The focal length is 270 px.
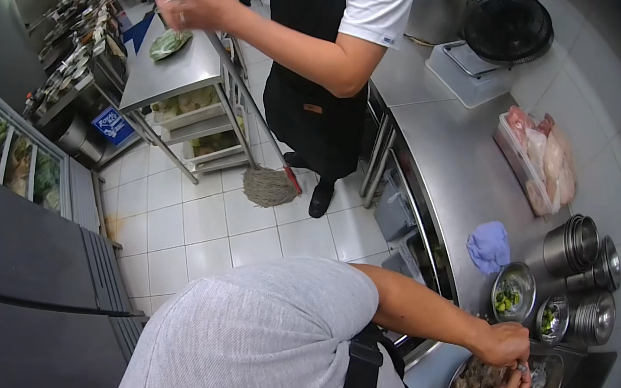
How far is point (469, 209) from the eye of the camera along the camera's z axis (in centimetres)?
67.5

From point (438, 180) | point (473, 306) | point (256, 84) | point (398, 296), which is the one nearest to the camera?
point (398, 296)

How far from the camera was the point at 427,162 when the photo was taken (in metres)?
0.740

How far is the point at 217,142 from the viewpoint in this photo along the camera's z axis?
1497 mm

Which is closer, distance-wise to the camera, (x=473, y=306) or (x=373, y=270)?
(x=373, y=270)

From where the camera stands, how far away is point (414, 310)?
1.068ft

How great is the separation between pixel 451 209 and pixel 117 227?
2077mm

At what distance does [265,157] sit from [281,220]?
0.478 metres

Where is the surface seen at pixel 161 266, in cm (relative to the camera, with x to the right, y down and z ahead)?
(-97.4, 48.0, 151.5)

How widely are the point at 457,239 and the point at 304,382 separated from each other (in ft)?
2.125

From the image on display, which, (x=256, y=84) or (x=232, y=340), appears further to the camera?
(x=256, y=84)

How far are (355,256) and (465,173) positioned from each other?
0.887 meters

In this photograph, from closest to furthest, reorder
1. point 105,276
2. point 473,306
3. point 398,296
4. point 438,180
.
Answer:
point 398,296 < point 473,306 < point 438,180 < point 105,276

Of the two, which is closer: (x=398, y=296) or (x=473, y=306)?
(x=398, y=296)

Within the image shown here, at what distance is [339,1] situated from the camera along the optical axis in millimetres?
431

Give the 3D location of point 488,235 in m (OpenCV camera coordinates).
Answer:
(0.495, 0.106, 0.605)

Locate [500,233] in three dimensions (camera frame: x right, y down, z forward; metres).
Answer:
(0.541, 0.103, 0.604)

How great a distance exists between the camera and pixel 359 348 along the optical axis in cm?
19.2

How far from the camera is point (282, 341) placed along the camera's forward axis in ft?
0.449

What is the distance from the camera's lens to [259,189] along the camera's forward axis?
5.355ft

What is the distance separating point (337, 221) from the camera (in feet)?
5.246

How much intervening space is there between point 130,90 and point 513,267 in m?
1.598

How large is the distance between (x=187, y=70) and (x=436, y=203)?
1062 millimetres
